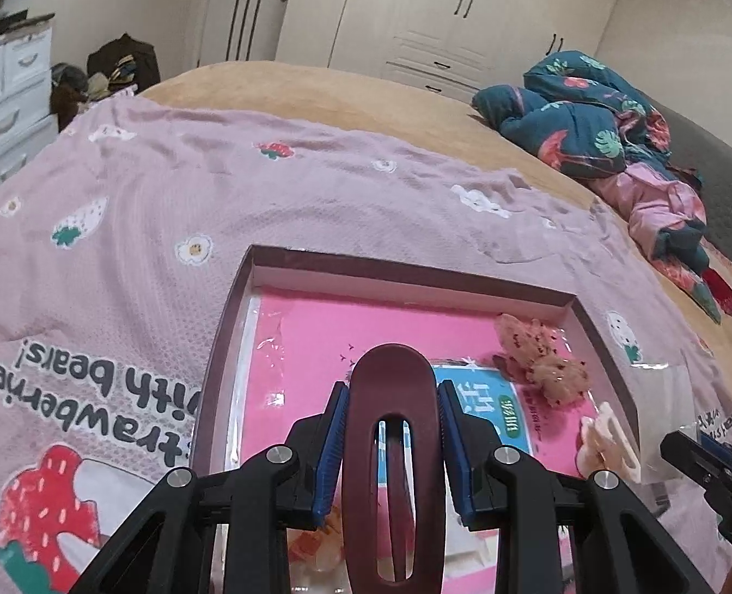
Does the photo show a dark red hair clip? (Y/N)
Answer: Y.
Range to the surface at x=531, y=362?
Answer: Its depth is about 8.8 inches.
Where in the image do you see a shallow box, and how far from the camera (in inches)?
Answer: x=229, y=346, 7.3 inches
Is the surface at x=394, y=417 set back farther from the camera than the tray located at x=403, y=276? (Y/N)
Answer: N.
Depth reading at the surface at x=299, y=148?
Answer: The surface at x=299, y=148 sits about 16.7 inches away.
